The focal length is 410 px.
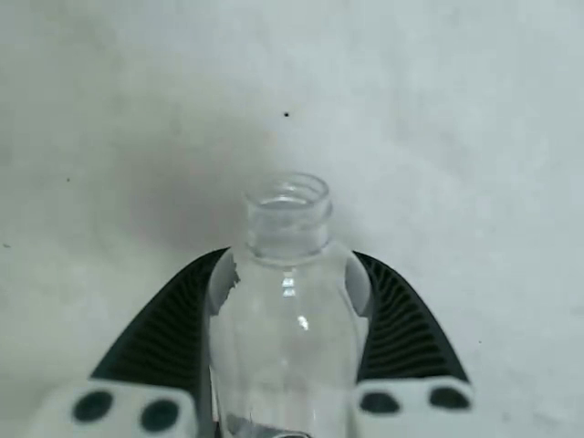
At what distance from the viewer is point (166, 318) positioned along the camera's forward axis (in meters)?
0.099

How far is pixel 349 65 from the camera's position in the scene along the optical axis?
0.104m

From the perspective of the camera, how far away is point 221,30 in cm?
10.2

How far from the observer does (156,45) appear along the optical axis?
104mm

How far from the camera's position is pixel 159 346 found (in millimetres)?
91

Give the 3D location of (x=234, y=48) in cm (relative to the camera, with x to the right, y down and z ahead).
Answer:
(-1.6, -4.3, 10.4)

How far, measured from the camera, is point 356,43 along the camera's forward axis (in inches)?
4.01

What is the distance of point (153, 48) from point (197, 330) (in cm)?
7.1

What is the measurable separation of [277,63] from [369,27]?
0.94 inches

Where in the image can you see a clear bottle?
[287, 319]

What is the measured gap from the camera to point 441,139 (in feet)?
0.367

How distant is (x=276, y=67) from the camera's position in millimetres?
105

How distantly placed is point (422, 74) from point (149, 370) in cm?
9.4

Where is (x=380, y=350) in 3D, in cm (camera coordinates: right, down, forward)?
(1.8, 2.9, 8.9)
